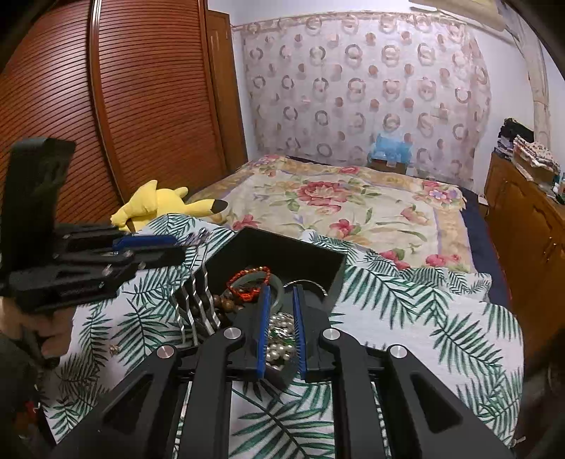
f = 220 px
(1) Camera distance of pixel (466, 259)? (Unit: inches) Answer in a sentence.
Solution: The distance from the camera to pixel (466, 259) is 22.9 in.
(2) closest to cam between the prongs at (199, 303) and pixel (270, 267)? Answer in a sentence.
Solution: Between the prongs at (199, 303) and pixel (270, 267), the one that comes first in depth is the prongs at (199, 303).
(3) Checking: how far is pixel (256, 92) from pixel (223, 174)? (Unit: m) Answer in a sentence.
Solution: The distance separating pixel (256, 92) and pixel (223, 174) is roughly 1.181 m.
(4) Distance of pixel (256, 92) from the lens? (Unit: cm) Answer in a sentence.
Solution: In this image, the depth of pixel (256, 92) is roughly 185.8 cm.
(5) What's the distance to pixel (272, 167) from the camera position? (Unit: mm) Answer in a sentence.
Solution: The camera is separated from pixel (272, 167) by 1327 mm.
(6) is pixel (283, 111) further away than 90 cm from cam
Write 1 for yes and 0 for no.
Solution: 1
